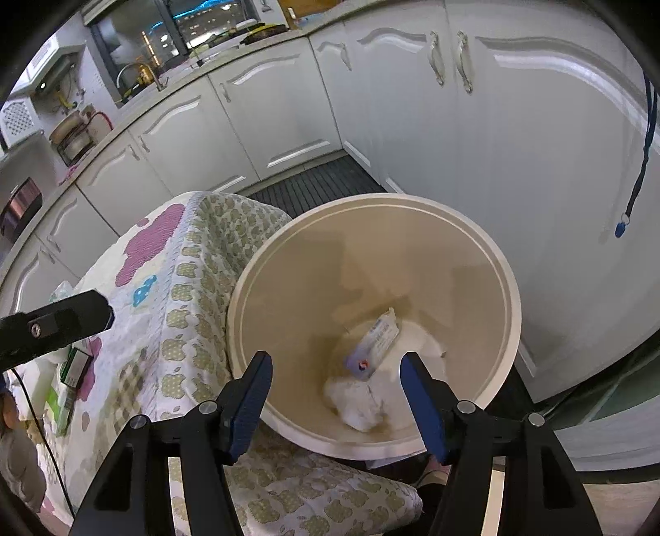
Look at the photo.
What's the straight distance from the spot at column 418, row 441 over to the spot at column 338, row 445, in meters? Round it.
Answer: 0.05 m
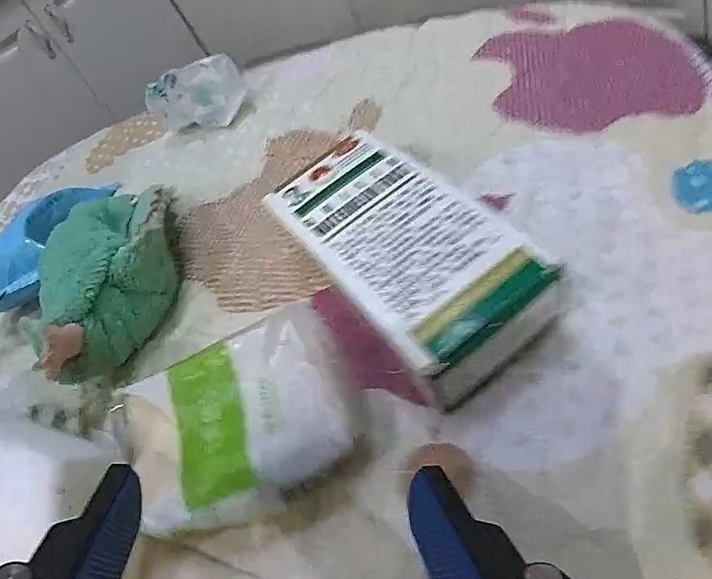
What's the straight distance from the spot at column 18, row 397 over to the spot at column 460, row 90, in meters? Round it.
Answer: 0.28 m
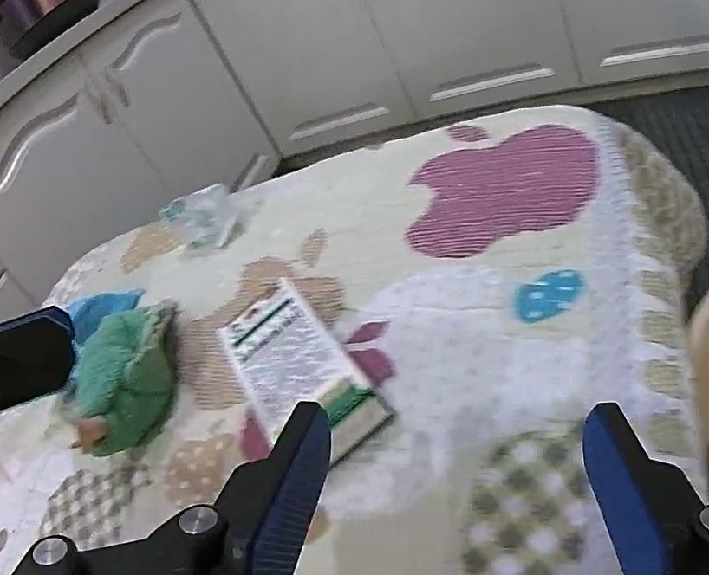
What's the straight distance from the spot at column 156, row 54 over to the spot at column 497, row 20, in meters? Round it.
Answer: 0.85 m
